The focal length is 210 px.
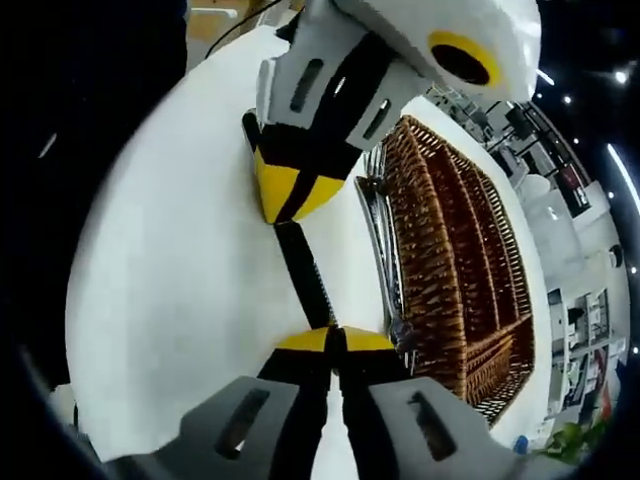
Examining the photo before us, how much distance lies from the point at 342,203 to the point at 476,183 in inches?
9.50

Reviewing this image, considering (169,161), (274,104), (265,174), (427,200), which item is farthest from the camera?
(427,200)

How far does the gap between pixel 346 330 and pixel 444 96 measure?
436.9 centimetres

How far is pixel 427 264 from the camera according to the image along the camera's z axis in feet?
0.491

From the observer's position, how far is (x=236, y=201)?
0.459 feet

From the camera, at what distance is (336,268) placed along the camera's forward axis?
0.496 ft

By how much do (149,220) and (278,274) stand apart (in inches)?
3.83

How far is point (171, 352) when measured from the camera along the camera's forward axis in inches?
3.43

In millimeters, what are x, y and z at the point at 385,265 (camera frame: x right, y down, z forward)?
(53, 21, 169)

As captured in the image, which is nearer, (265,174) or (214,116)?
(265,174)

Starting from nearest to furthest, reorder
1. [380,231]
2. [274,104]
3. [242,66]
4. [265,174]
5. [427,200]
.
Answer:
1. [274,104]
2. [265,174]
3. [427,200]
4. [380,231]
5. [242,66]

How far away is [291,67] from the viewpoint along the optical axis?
0.065 metres

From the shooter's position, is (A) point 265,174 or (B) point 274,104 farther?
(A) point 265,174

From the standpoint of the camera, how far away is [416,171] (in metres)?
0.174

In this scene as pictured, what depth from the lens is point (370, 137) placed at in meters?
0.109

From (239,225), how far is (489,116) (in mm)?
5840

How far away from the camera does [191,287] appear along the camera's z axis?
4.24 inches

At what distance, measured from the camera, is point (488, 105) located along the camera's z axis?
3.142 meters

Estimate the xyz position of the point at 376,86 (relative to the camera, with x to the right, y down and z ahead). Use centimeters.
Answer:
(2.7, -7.6, 8.3)

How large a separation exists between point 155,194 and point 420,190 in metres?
0.210

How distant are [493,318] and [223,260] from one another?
235mm

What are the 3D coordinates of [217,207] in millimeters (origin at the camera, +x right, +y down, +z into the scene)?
(-70, -22, 132)

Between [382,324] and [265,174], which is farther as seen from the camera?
[382,324]
